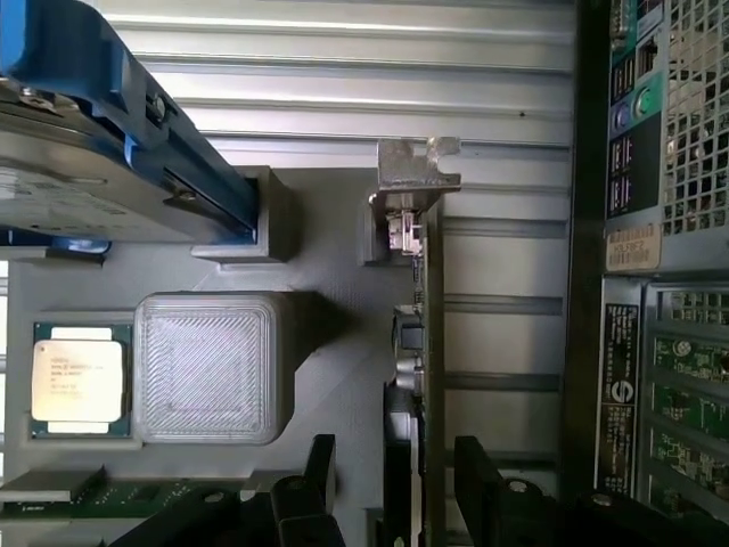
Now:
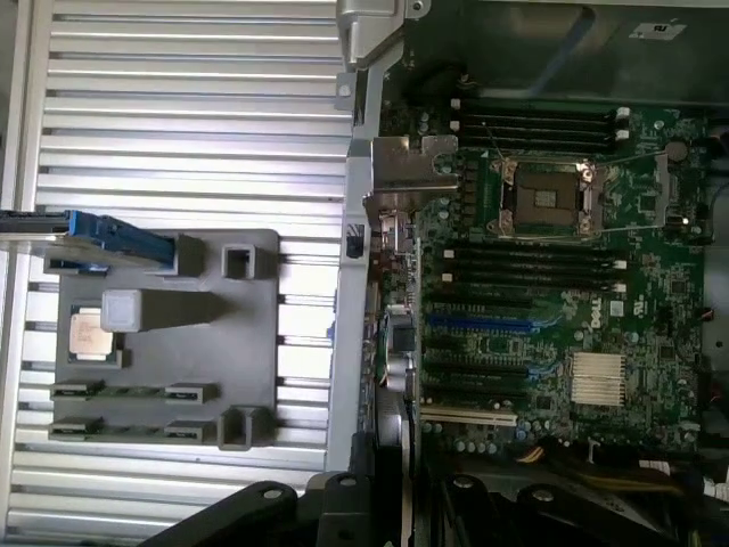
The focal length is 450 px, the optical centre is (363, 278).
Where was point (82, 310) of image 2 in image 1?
[57, 332]
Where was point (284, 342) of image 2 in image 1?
[458, 384]
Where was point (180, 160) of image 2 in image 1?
[245, 39]
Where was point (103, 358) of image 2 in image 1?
[103, 429]
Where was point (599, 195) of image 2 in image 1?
out of view
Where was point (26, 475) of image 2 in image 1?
out of view
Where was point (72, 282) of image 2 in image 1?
[34, 274]
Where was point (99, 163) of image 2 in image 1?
hidden
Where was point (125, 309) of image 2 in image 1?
[229, 369]
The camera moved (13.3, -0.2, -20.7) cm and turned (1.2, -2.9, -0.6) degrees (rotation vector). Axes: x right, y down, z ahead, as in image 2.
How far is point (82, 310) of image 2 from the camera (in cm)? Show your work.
Match in image 1: (57, 332)
Lens distortion: small
With the camera's turn undone = (57, 332) rotated by (-1.2, 2.9, 0.6) degrees = (88, 337)
Parallax in y = 337 - 310 = 27 px
Pixels from centre = 337 - 278 = 59 px
Depth = (focal length · move down - pixels from centre · move ahead) / parallax = (450 · (-0.2) - 59 · (-20.7)) / 27 = (-90 - (-1221.3)) / 27 = 1131.3 / 27 = 41.9 cm
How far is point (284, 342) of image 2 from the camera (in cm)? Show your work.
Match in image 1: (458, 384)
Lens distortion: small
With the camera's turn undone = (458, 384) rotated by (-1.2, 2.9, 0.6) degrees = (481, 396)
Parallax in x = 481 - 284 = 197 px
Pixels from centre = 481 - 363 = 118 px
Depth = (focal length · move right - pixels from centre · move ahead) / parallax = (450 · 13.3 - 118 · (-20.7)) / 197 = (5985 - (-2442.6)) / 197 = 8427.6 / 197 = 42.8 cm
